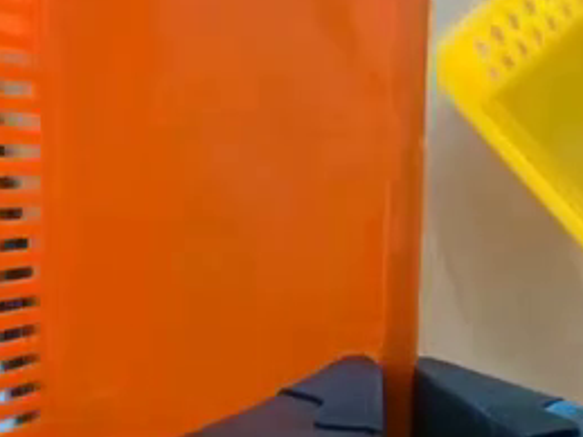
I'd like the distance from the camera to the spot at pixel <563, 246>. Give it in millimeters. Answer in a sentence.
Seen from the camera, the spot at pixel <563, 246> lies at a depth of 284 mm.
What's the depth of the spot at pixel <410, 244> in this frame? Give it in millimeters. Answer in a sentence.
Seen from the camera, the spot at pixel <410, 244> lies at a depth of 100 mm.
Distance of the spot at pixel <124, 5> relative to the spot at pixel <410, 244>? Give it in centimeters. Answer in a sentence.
The segment joining the spot at pixel <410, 244> and the spot at pixel <124, 5> has a length of 11.8 cm.
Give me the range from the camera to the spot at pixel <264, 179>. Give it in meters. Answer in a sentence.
The distance from the camera to the spot at pixel <264, 179> is 0.178 m.
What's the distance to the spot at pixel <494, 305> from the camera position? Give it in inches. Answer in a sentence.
The distance from the camera to the spot at pixel <494, 305> is 11.5 in.
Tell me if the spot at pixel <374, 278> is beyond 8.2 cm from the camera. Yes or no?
yes
